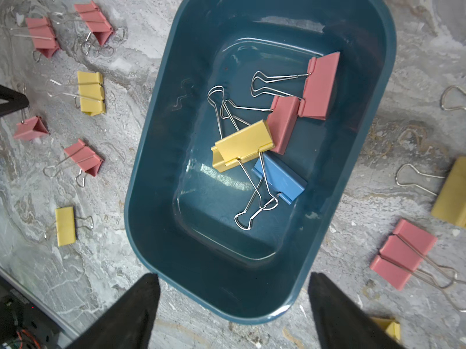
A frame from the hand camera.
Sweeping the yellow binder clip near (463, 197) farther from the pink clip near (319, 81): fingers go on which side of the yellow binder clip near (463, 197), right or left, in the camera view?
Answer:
left
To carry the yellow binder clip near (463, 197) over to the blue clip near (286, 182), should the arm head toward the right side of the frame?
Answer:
no
